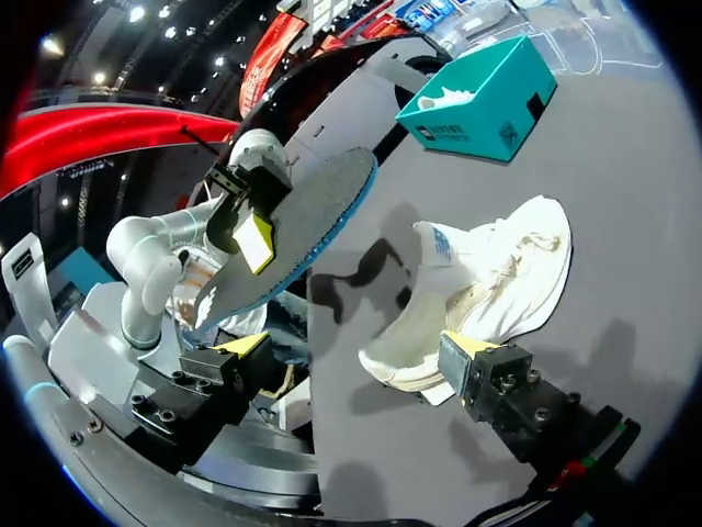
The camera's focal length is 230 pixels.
**Which is nearer in depth, the shoe seen at 495,279 or the insole seen at 295,225?**
The insole

**Work out how far the spot at pixel 191,96 is from the camera's viewpoint.**
371.2 cm

**which is nearer, the spot at pixel 516,351 or the spot at pixel 461,132**
The spot at pixel 516,351

**Camera distance of the spot at pixel 498,356?**
6.6 cm

**How far into the scene is the spot at pixel 378,296, counting from the camera?**
45.8 cm

**Pick the farther one: the spot at pixel 468,137 or the spot at pixel 512,159.**
The spot at pixel 468,137

